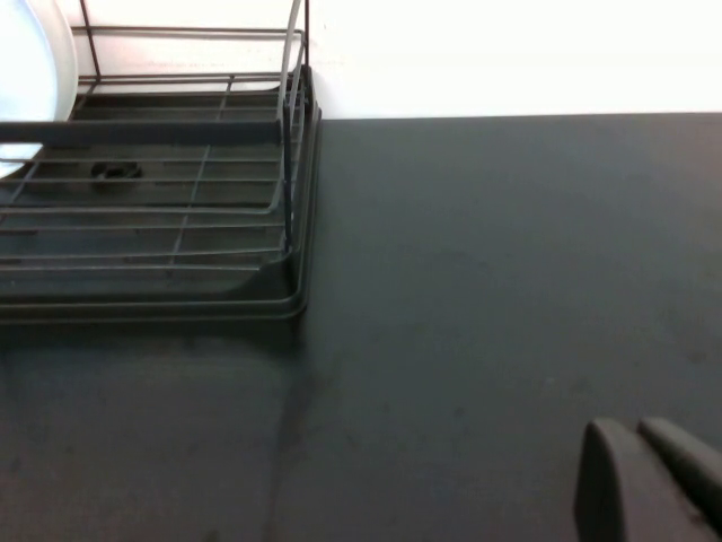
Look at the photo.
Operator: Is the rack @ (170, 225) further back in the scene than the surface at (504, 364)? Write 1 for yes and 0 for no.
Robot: 1
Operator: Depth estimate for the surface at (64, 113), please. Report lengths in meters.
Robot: 0.535 m or so.
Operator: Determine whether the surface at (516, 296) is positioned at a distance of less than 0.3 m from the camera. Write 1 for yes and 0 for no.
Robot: 0
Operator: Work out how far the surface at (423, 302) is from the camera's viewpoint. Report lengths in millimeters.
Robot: Close to 434 mm.
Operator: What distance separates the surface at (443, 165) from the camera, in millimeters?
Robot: I'd estimate 556 mm.
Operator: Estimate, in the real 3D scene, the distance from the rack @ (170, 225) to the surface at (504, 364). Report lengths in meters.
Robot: Roughly 0.245 m.
